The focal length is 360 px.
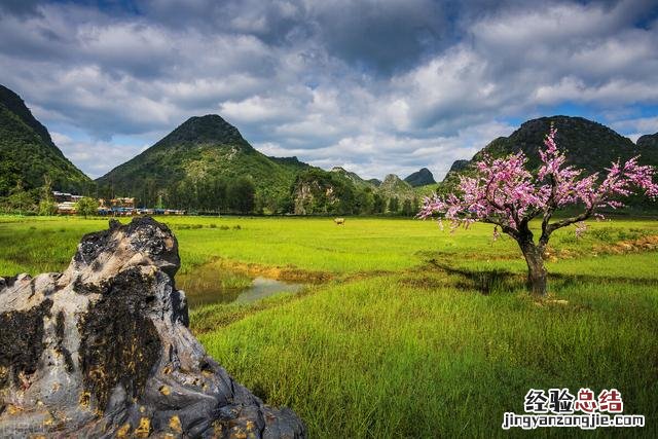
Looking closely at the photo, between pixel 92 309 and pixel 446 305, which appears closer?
pixel 92 309

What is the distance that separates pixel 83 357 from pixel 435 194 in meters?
13.4

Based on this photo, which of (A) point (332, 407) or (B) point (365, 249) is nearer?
(A) point (332, 407)

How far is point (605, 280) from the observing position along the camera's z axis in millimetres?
15898

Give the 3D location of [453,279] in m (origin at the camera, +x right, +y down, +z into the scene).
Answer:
(5.75, 2.74, 16.75)

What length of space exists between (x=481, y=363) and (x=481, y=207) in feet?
27.2

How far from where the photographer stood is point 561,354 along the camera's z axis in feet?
22.8

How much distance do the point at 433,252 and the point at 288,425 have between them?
1003 inches

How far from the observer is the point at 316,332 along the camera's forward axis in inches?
343

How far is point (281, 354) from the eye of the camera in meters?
7.20

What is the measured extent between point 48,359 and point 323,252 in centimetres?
2439

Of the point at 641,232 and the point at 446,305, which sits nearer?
the point at 446,305

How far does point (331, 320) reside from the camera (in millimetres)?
9891

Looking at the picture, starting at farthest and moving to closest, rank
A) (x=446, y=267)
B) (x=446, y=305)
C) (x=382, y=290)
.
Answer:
(x=446, y=267)
(x=382, y=290)
(x=446, y=305)

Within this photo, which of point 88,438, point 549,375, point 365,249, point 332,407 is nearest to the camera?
point 88,438

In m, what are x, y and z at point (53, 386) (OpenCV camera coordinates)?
(-2.34, 1.42, 3.10)

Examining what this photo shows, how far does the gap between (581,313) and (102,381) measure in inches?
433

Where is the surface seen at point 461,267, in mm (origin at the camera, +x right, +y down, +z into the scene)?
(7523, 2752, 20734)

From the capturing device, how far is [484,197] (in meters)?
13.4

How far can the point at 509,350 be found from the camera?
7258 millimetres

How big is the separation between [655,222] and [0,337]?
244 ft

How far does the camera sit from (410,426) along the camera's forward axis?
4.77m

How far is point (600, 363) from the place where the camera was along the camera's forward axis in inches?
253
